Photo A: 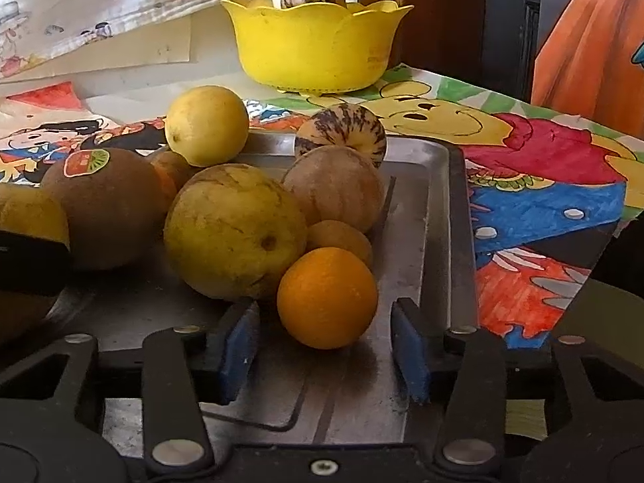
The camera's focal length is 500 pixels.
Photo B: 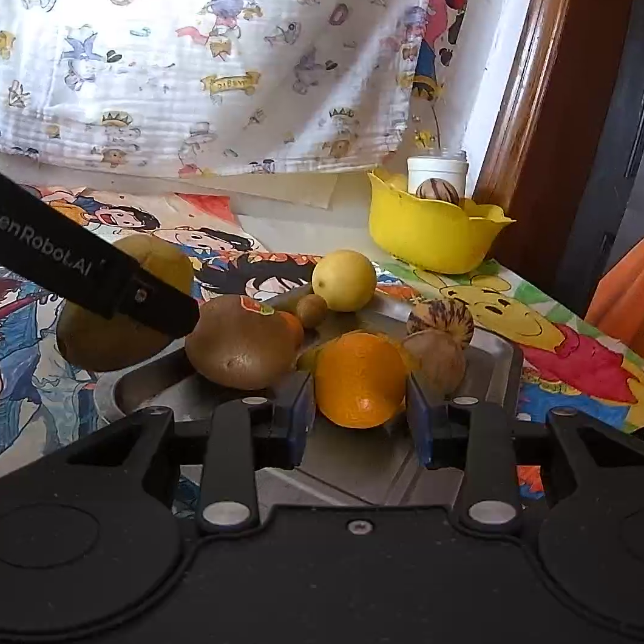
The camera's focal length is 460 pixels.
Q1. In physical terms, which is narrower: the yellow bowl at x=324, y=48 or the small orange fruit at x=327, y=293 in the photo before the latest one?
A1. small orange fruit

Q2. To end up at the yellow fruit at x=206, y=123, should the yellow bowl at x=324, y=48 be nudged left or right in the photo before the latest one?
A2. left

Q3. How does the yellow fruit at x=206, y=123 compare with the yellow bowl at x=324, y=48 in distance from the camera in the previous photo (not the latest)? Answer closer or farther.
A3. closer

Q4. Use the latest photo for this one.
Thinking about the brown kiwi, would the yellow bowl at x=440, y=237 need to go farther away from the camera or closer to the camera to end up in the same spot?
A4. closer

